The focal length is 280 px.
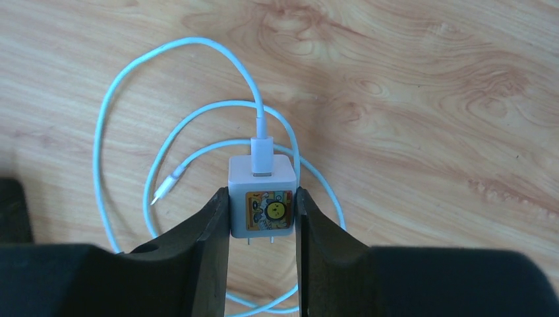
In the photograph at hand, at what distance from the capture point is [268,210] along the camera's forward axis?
13.4 centimetres

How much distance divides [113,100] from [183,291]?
0.448ft

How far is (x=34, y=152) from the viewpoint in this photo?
0.171m

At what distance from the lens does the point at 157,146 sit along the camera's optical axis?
170 mm

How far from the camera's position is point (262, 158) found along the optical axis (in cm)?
13.2

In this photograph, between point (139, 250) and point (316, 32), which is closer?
point (139, 250)

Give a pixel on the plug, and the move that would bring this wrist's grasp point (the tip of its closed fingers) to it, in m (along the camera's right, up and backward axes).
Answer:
(261, 172), offset (-0.001, 0.012, 0.016)

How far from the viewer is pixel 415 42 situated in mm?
154

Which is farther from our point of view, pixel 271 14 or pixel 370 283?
pixel 271 14

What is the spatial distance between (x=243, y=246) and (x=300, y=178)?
6.1 cm

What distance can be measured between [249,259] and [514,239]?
7.04 inches

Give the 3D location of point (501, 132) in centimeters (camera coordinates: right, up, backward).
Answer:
(13.4, 1.5, -16.8)

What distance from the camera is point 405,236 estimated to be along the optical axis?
188 mm

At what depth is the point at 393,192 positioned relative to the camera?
17.9 centimetres

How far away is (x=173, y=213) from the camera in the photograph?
0.183 m

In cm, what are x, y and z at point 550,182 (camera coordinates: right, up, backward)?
(17.2, -1.6, -17.7)

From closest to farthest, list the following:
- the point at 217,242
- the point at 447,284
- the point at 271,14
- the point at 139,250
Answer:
the point at 447,284 → the point at 139,250 → the point at 217,242 → the point at 271,14

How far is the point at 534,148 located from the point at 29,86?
0.985ft
